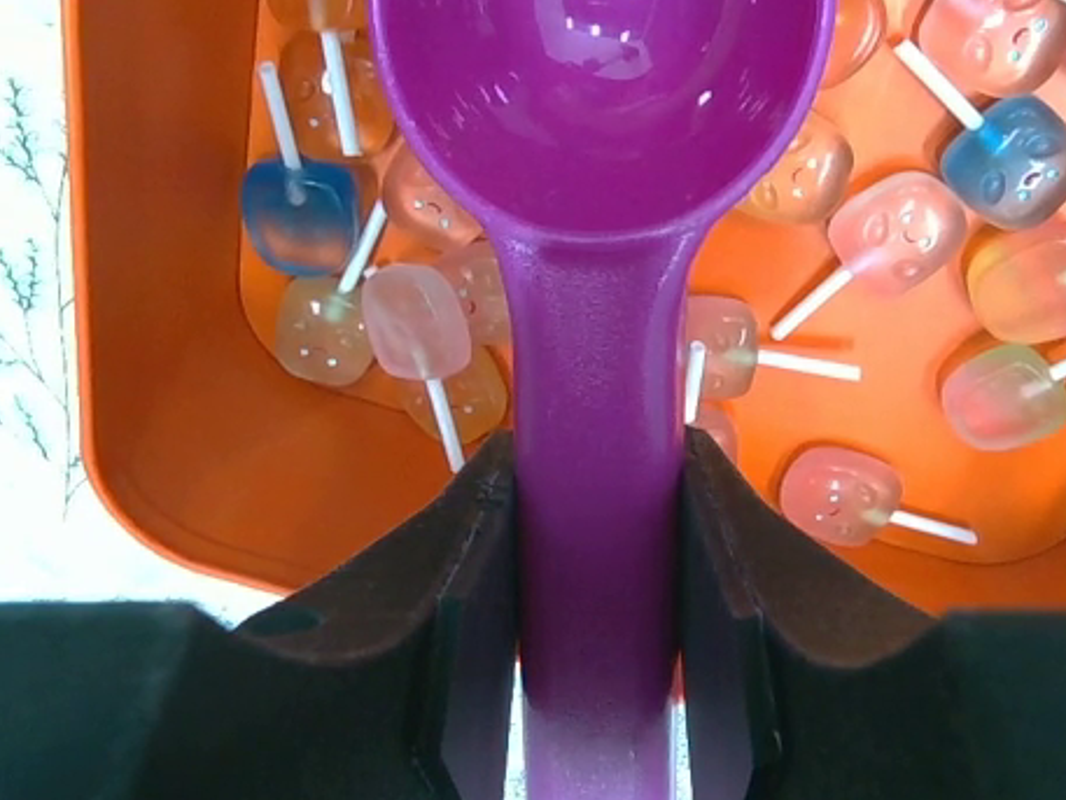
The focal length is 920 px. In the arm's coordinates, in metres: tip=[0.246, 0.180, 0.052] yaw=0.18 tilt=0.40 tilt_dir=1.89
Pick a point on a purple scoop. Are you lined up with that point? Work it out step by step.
Purple scoop: pixel (602, 17)
Where the gripper would land: (603, 450)
Offset right in the image ≈ 0.000 m
Offset up in the image ≈ 0.066 m
Image right, in the arm's axes = (cos(yaw), sin(yaw)) = (cos(0.18), sin(0.18)) = (0.984, 0.179)
Image up, in the arm's axes = (-sin(yaw), cos(yaw)) = (-0.179, 0.984)
Move = offset right · image right + offset up · image up = 0.000 · (0.984, 0.179) + 0.066 · (-0.179, 0.984) = (-0.012, 0.065) m
New position = tip + move = (0.246, 0.180) + (-0.012, 0.065) = (0.234, 0.245) m
Length of the move = √((-0.012)² + 0.065²) = 0.066 m
Lined up (within 0.02 m)? 0.066 ≥ 0.02, so no
